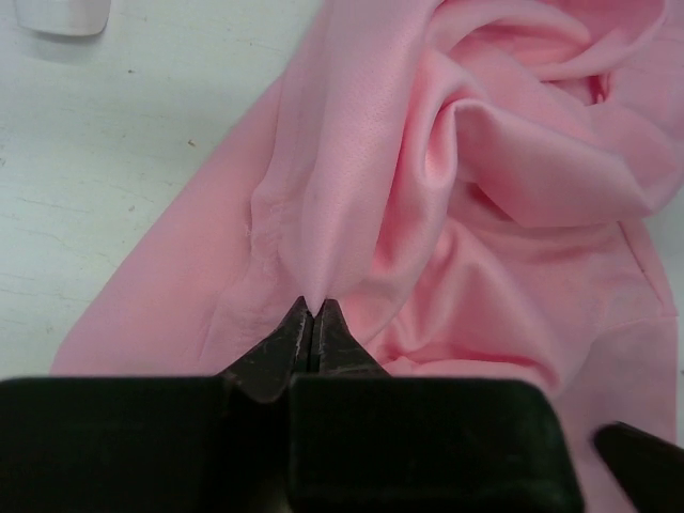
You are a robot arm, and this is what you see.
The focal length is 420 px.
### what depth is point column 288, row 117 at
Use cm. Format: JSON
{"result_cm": 20.0}

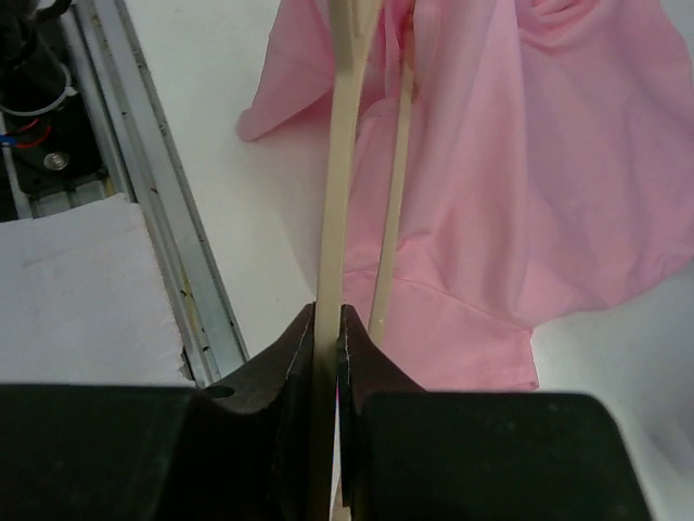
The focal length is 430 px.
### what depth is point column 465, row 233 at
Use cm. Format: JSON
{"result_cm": 34.1}

